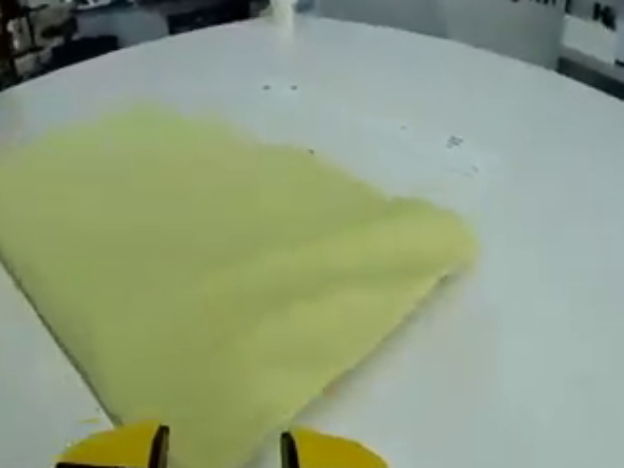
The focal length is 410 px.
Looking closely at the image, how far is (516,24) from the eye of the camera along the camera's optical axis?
78.45 inches

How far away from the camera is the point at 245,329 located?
16.6cm

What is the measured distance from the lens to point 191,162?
0.300 m

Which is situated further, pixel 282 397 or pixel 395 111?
pixel 395 111

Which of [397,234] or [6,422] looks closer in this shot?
[6,422]

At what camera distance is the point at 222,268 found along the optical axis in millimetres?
201

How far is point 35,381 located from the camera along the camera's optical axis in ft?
0.462

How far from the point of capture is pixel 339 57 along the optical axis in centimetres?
61.5

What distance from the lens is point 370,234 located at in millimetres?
220

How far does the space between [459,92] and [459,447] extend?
46.8 cm

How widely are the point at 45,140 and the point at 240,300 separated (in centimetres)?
29.7

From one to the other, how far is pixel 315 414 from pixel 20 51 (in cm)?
493.7

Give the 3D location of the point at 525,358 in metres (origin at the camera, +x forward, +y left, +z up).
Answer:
(0.175, -0.107, -0.057)

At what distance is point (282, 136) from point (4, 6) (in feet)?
10.614

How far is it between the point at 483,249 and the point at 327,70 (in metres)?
0.387

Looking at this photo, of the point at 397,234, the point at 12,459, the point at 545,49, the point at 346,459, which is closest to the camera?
the point at 346,459

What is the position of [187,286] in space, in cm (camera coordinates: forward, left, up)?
(19.0, 5.9, -2.5)

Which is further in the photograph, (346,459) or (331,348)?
(331,348)

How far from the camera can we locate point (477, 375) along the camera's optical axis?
16.7 cm

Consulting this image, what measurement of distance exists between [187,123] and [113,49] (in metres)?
2.441

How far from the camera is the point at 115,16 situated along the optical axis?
6.944ft

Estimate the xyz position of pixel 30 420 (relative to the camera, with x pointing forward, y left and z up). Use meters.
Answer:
(0.125, 0.110, -0.078)

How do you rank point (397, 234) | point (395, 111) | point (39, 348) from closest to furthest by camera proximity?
point (39, 348) < point (397, 234) < point (395, 111)
